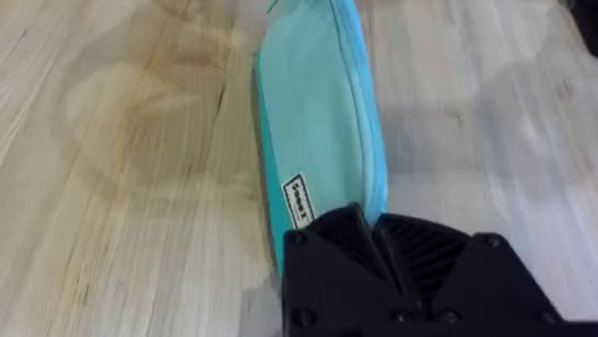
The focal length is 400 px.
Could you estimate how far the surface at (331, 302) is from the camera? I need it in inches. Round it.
I'd estimate 5 inches.
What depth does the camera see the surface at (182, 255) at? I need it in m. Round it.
I'd estimate 0.26 meters.
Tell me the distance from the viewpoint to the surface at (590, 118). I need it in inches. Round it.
That's 15 inches.
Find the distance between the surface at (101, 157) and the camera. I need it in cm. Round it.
28 centimeters.
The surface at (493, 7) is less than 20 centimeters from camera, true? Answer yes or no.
No.
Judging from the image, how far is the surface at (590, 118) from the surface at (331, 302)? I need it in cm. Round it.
Approximately 39 centimeters.
